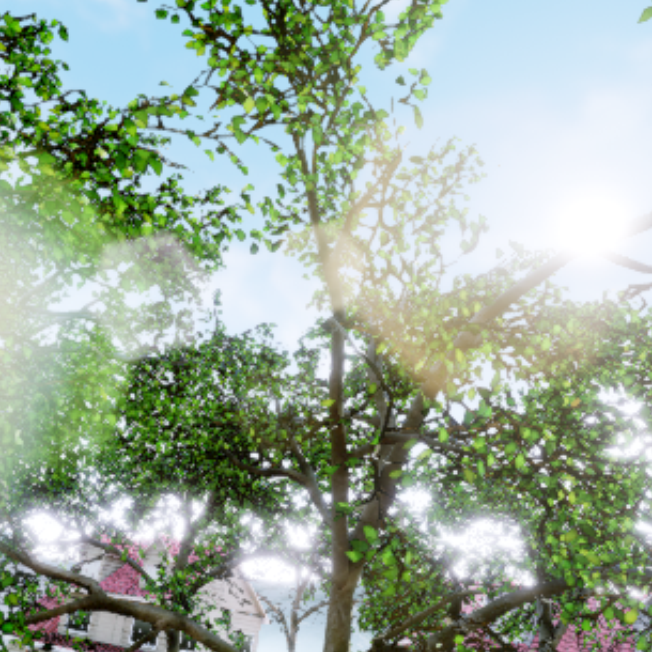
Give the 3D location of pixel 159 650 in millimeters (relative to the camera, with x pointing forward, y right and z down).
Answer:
(34149, -8456, 15865)

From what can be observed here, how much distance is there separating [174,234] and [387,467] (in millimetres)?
6439

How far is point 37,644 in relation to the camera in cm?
3537

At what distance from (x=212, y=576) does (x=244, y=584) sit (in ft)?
54.5

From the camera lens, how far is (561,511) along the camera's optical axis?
32.5ft

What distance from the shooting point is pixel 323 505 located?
1195 centimetres

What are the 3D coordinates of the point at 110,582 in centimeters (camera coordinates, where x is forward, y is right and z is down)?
(3732, -1204, 1389)

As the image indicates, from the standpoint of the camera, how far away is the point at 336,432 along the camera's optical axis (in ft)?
34.3

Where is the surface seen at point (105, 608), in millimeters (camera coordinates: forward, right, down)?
(8739, -2870, 3575)

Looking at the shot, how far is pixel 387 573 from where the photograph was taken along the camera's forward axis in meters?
5.15

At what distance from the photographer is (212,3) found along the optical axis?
6.29 m

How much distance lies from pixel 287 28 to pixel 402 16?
1376 millimetres

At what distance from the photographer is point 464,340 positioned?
1023 centimetres

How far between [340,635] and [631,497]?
4.59 meters

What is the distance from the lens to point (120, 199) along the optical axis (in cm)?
413

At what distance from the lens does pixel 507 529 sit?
64.8ft
